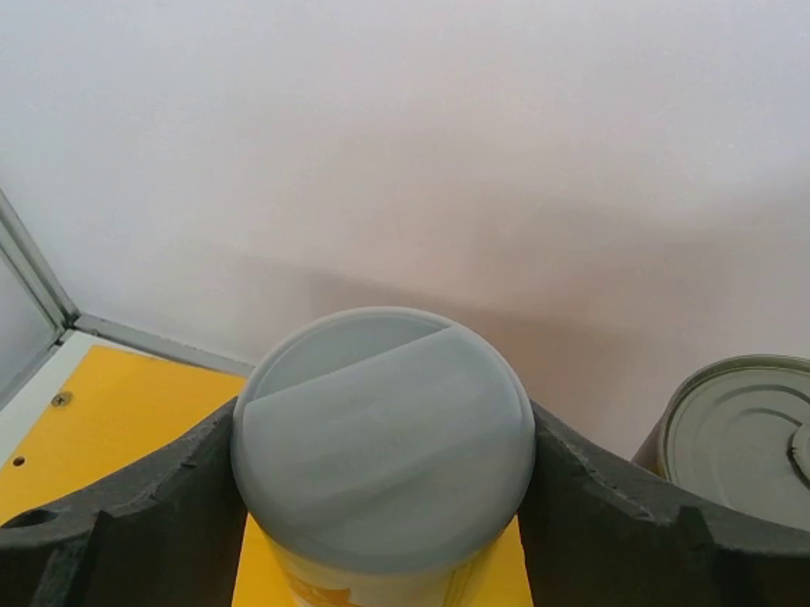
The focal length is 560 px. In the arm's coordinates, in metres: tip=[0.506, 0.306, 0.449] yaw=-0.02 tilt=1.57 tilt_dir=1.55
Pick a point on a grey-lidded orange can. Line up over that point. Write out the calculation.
Grey-lidded orange can: at (379, 432)
Going straight down, the gripper lands at: (384, 408)
Offset right in the image: about -0.001 m
Offset up in the image: about -0.021 m
Image right, in the arm's axes = (cos(yaw), sin(yaw)) = (cos(-0.02), sin(-0.02)) = (1.000, -0.020)
Image up, in the arm's axes = (-sin(yaw), cos(yaw)) = (0.020, 1.000)
Move = offset right * image right + offset up * image up = -0.001 * (1.000, -0.020) + (-0.021) * (0.020, 1.000) = (-0.001, -0.021) m
New position = tip + move = (0.506, 0.306) + (-0.001, -0.021) = (0.505, 0.285) m
Length of the move = sqrt((-0.001)^2 + (-0.021)^2) = 0.021 m
Lined up before the move (within 0.02 m)? 0.021 >= 0.02, so no
